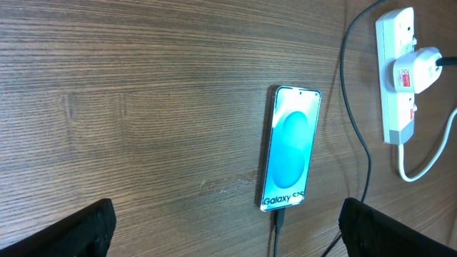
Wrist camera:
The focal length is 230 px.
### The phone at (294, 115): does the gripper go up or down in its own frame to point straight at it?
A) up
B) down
B

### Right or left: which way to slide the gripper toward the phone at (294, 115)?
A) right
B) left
A

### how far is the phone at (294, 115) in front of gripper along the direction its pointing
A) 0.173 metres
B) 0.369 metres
A

